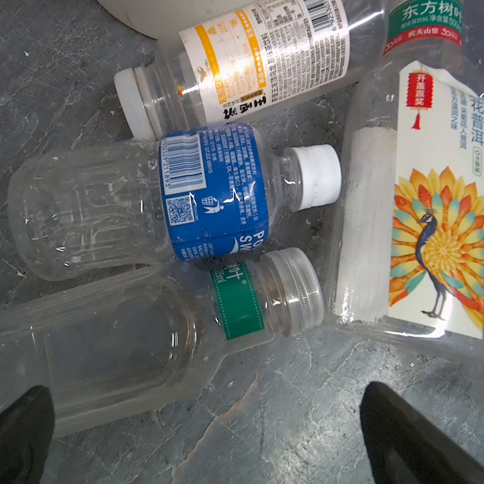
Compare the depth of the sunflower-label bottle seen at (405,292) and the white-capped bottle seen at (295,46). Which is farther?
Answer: The white-capped bottle
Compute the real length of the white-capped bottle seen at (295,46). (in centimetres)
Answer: About 14.5 centimetres
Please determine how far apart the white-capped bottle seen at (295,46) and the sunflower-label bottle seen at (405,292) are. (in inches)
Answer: About 4.8 inches
